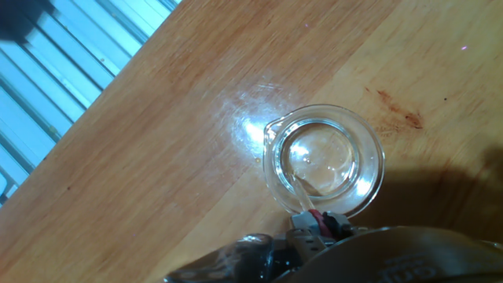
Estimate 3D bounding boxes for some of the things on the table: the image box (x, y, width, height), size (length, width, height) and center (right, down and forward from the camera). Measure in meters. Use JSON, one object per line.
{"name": "clear glass beaker", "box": [263, 105, 121, 112], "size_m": [0.107, 0.096, 0.020], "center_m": [0.065, 0.017, 0.327]}

